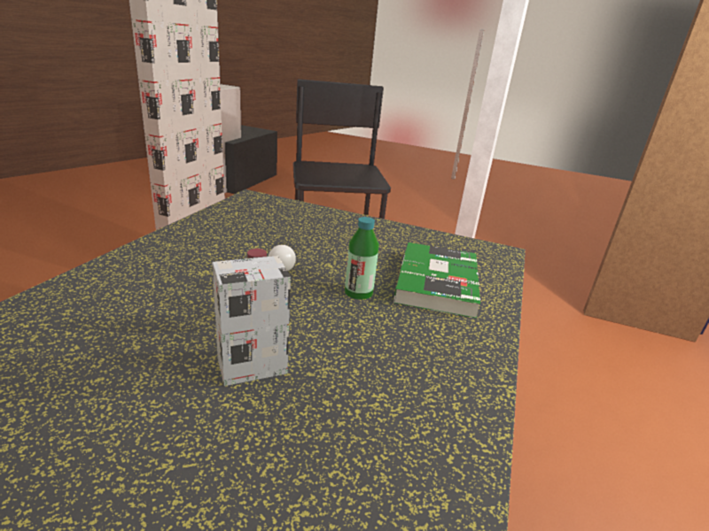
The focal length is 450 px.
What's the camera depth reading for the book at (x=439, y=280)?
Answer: ~35.8 inches
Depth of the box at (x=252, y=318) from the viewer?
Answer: ~23.7 inches
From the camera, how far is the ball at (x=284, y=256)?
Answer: ~36.1 inches
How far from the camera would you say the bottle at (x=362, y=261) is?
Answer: ~33.2 inches
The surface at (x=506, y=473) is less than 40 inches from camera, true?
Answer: Yes
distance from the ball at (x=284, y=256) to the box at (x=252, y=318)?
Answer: ~12.9 inches
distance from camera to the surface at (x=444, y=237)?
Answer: ~47.4 inches
